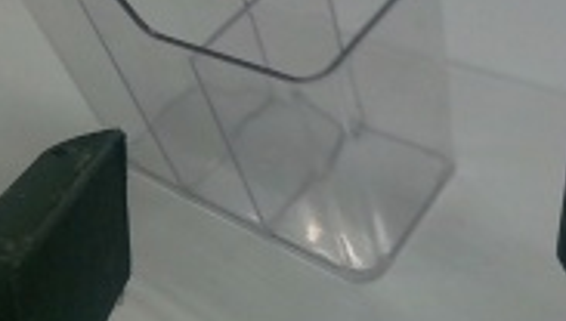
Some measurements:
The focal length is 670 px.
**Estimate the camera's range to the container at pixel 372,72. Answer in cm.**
16.5 centimeters.

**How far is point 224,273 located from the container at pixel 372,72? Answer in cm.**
9.7 centimeters.

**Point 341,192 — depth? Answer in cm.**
18.1 centimeters.

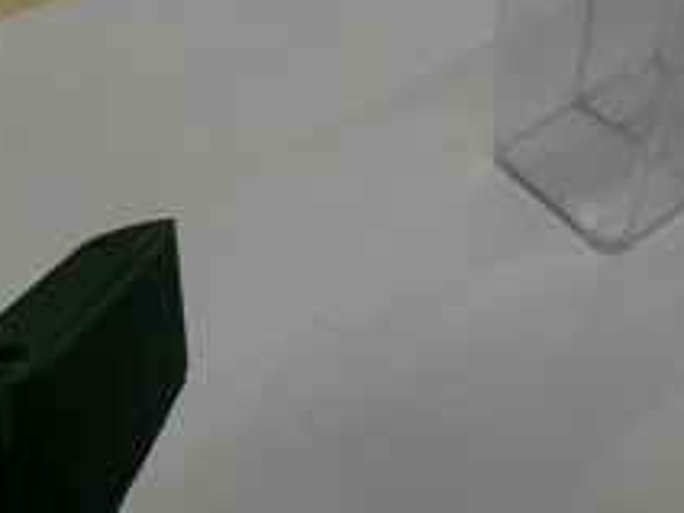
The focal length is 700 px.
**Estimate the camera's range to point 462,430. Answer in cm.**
18.2 centimeters.

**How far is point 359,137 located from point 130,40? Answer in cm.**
12.3 centimeters.

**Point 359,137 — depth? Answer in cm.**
25.6 centimeters.

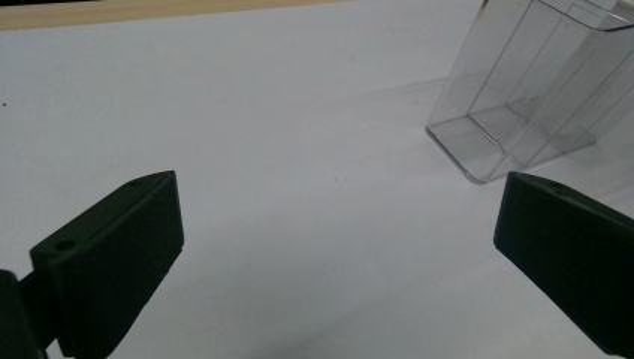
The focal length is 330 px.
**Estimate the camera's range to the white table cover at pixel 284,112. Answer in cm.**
23.4 centimeters.

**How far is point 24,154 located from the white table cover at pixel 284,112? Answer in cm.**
15.7 centimeters.

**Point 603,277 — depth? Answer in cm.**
6.6 centimeters.

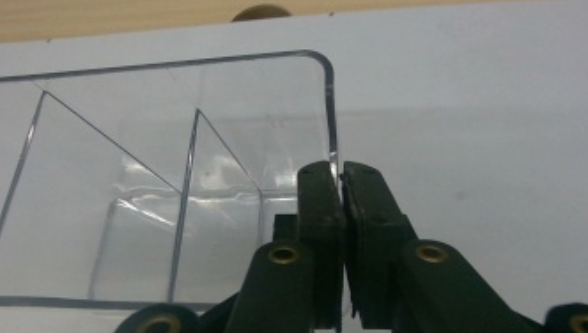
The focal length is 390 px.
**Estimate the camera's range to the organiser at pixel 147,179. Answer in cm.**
21.2 centimeters.

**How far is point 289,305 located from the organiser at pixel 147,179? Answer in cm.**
17.2 centimeters.

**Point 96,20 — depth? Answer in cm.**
31.2 centimeters.

